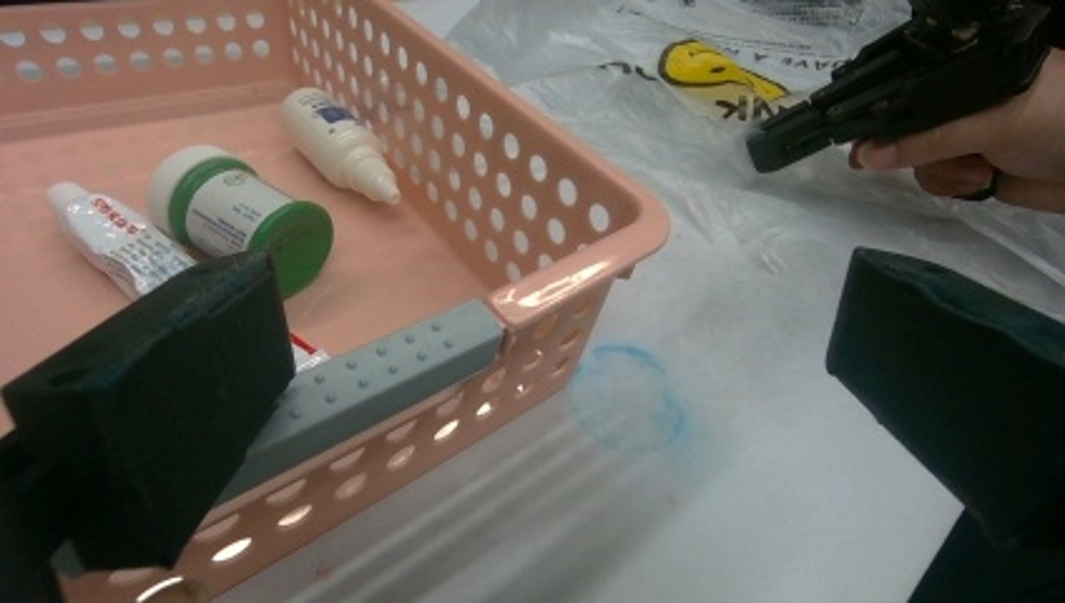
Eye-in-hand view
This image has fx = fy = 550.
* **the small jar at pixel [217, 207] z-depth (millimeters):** 192
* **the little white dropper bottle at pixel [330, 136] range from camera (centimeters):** 24.7
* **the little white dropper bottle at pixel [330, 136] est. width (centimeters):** 3.0
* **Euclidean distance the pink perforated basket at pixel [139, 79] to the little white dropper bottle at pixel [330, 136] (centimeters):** 12.6
